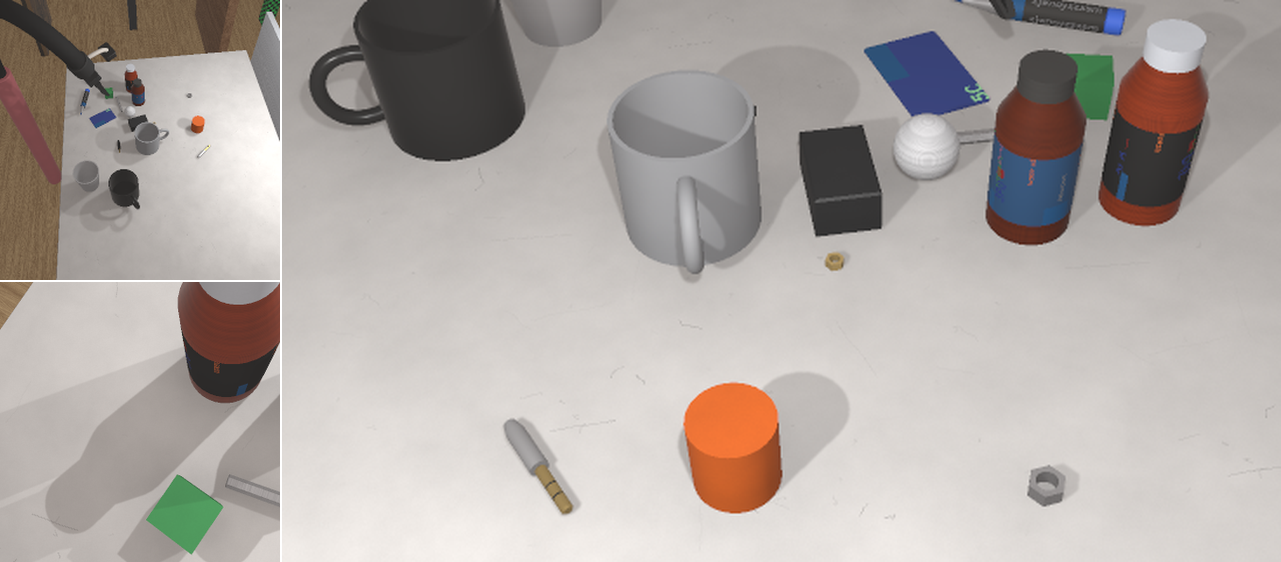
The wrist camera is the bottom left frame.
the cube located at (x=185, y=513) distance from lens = 17.2 cm
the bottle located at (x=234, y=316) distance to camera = 11.7 cm
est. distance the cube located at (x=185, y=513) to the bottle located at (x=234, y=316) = 10.1 cm
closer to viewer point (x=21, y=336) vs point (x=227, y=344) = Point (x=227, y=344)
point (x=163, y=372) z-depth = 21.9 cm
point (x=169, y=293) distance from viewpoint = 22.9 cm
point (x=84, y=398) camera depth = 22.7 cm
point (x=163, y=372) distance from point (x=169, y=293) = 5.7 cm
